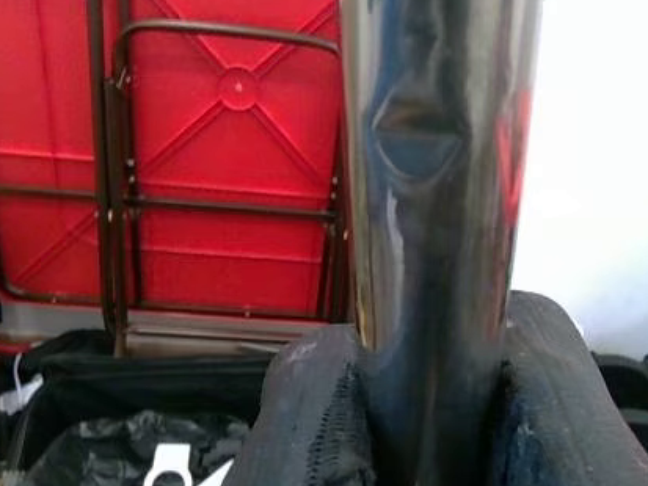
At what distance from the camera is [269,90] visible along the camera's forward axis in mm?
1039

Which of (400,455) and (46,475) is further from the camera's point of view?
(46,475)

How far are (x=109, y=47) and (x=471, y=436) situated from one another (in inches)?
39.64

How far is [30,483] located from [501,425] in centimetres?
85.7

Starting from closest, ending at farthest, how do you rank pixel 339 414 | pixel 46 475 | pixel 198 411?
pixel 339 414 → pixel 46 475 → pixel 198 411

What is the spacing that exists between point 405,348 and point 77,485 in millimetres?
910

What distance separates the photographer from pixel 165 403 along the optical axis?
94.4 cm

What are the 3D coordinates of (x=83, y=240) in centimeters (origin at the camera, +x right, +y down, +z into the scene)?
(-42.9, -0.4, 115.1)

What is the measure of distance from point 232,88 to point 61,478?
24.54 inches

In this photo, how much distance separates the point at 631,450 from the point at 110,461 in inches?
37.22

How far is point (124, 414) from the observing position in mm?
933

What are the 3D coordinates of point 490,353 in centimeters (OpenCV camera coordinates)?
(1.8, 1.2, 6.8)

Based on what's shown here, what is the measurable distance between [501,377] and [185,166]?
1064 mm

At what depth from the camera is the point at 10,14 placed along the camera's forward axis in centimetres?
97.6

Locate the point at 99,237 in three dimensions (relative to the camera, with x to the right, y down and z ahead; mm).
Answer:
(-375, -9, 1076)

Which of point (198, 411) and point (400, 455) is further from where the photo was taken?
point (198, 411)

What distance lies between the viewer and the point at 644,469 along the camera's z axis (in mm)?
63

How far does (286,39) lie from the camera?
96.6cm

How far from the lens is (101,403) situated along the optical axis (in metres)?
0.920

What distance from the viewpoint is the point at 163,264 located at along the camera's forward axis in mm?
1177

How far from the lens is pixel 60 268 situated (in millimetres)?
1176

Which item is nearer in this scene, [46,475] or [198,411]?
[46,475]

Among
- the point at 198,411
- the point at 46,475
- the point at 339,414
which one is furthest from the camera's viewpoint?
the point at 198,411
